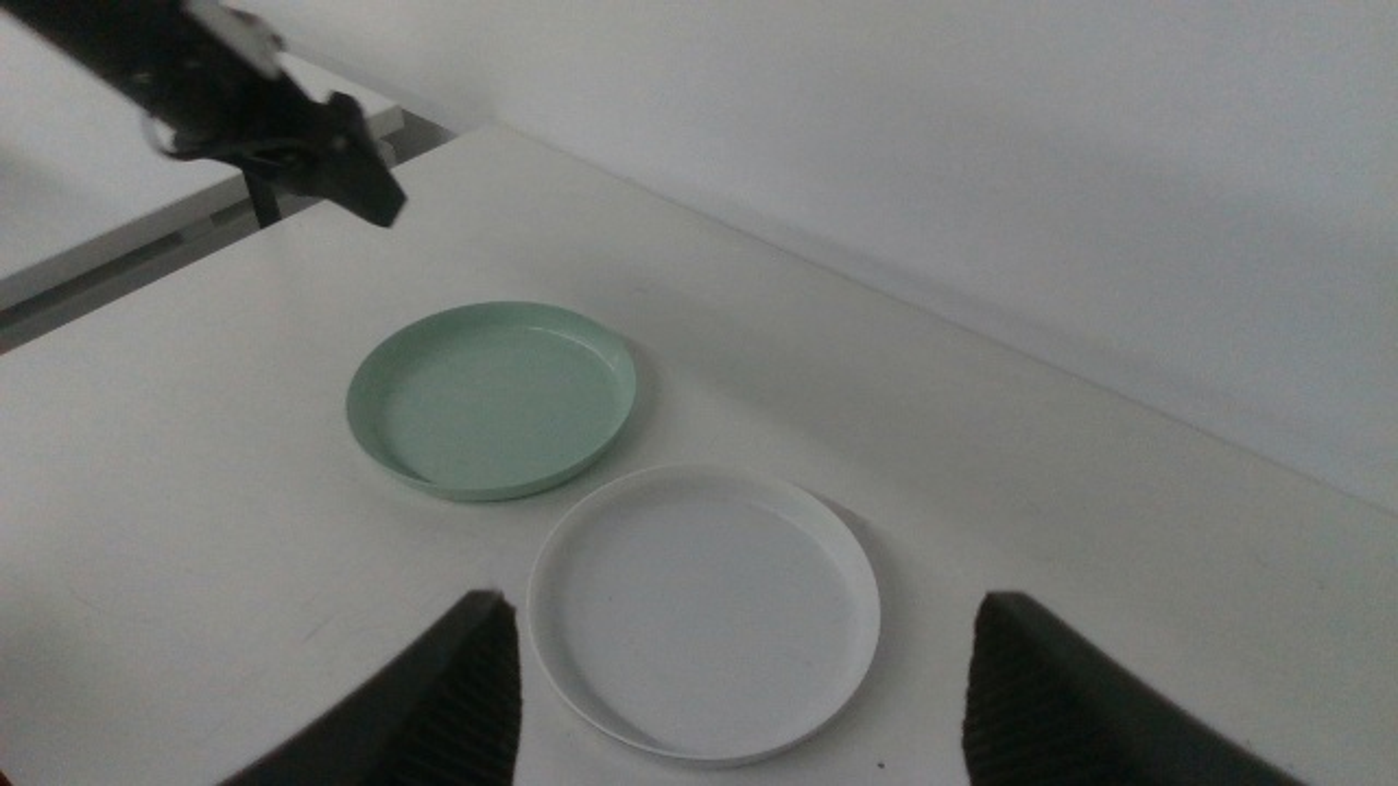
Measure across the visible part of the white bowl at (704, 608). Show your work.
Actual span ≈ 18.9 cm
Edge pixels: (532, 578), (875, 655)
Apparent span = sqrt((875 - 532)^2 + (655 - 578)^2) = 352 px
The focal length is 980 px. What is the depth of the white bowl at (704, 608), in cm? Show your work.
Depth = focal length * actual span / apparent span = 980 * 18.9 / 352 = 52.6 cm
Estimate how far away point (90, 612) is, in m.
0.54
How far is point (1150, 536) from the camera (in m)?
0.58
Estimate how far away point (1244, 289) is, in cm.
58.6
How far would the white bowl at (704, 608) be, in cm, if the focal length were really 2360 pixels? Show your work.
Depth = focal length * actual span / apparent span = 2360 * 18.9 / 352 = 126.7 cm
